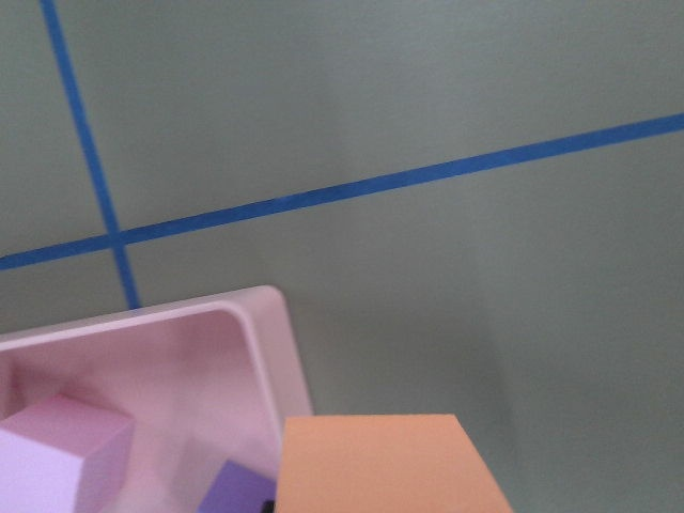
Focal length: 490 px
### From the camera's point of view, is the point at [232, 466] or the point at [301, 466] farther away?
the point at [232, 466]

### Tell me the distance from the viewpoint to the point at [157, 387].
approximately 35.0 cm

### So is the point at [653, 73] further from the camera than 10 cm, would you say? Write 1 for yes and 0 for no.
1

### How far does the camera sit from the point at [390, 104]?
approximately 30.5 cm

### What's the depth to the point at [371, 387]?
approximately 32.9 cm

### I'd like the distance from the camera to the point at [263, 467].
approximately 34.9 cm

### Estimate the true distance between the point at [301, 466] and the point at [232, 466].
approximately 24.2 cm

